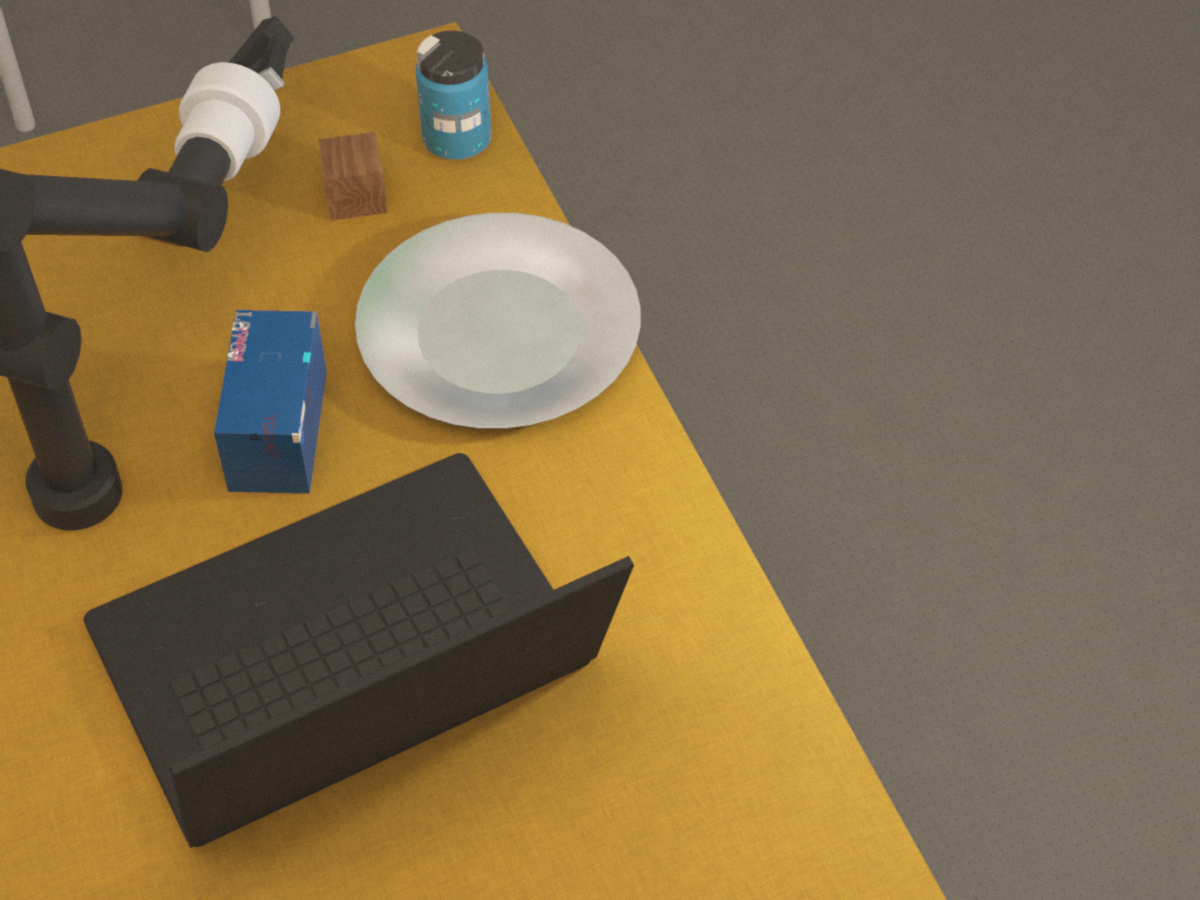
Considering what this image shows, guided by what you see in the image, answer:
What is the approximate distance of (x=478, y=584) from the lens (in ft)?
5.51

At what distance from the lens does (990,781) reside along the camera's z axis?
2447 millimetres

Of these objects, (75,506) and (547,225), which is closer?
(75,506)

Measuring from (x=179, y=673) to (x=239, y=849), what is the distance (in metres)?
0.16

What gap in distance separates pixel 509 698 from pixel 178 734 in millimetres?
254

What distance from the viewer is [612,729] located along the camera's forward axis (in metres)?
1.61

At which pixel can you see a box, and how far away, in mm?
(271,402), 1707 mm

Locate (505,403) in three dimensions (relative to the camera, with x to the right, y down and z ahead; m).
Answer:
(-0.081, -0.040, 1.798)

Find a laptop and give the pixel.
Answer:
[334, 631]

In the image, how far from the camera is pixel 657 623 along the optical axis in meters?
1.67

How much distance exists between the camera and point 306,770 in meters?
1.51

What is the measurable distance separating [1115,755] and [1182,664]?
0.16 m

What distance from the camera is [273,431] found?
1.69 meters

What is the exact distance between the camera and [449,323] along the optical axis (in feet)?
6.10

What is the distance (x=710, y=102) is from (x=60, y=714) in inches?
70.27

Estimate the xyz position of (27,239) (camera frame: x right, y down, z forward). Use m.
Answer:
(-0.528, -0.194, 1.929)

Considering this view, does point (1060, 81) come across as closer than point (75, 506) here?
No

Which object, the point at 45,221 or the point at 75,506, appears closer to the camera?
the point at 45,221

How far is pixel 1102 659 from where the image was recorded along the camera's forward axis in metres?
2.55
